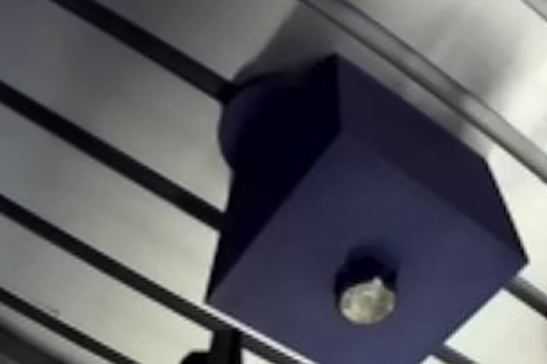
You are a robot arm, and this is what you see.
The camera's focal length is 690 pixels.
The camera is 24.2 cm above the table.
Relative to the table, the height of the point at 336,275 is 7.0 cm.
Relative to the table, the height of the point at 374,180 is 6.9 cm.
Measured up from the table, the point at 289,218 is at 7.0 cm.
